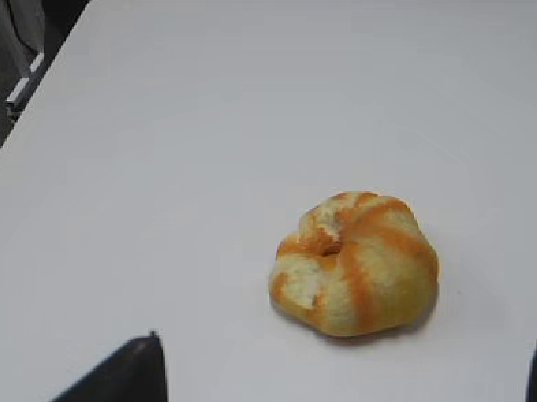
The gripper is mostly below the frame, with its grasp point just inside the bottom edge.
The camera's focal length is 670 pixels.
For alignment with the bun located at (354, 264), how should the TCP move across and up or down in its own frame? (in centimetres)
right: 0.9, then down: 9.8
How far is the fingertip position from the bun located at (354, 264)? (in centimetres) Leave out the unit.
28.1
